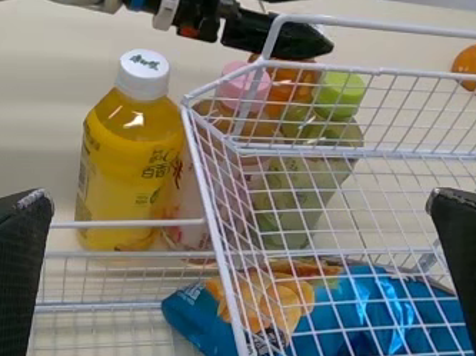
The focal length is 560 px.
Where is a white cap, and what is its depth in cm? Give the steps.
Position in the image: (140, 80)
Edges: (138, 99), (149, 50)
Span in pixels = √((149 - 138)² + (99 - 50)²) = 50 px
Real span ≈ 2.9 cm
Depth = focal length × real span / span in pixels = 560 × 2.9 / 50 = 32.5 cm
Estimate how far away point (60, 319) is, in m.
0.338
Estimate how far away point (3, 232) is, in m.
0.075
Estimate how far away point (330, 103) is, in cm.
32.5
